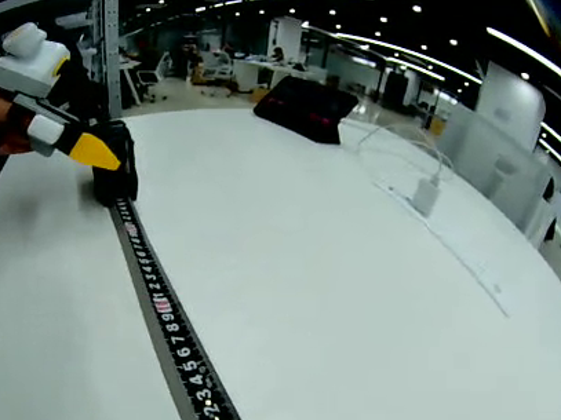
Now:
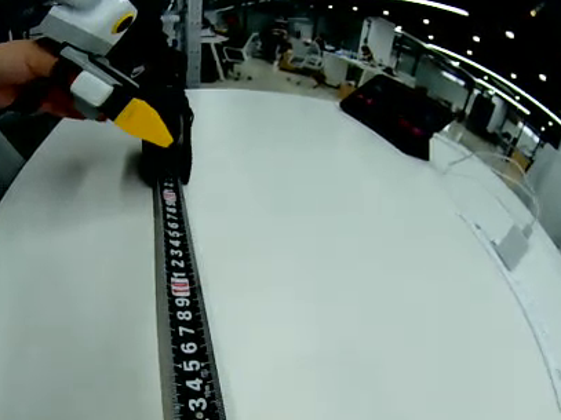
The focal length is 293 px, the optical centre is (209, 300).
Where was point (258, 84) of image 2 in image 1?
[175, 103]
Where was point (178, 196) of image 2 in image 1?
[134, 209]
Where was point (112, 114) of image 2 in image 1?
[66, 149]
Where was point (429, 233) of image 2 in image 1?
[347, 202]
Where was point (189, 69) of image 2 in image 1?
[111, 99]
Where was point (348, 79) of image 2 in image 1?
[259, 82]
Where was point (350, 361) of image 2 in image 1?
[300, 301]
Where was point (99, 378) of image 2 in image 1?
[108, 352]
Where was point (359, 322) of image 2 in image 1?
[299, 274]
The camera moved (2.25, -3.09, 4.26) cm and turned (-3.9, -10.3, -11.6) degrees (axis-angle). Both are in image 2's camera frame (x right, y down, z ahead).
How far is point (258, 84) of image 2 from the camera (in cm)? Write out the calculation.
In image 1: (175, 103)
Lens distortion: too large to triangulate
Estimated depth ≈ 282.3 cm
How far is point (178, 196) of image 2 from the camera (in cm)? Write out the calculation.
In image 1: (134, 209)
Lens distortion: too large to triangulate
Estimated depth ≈ 23.2 cm
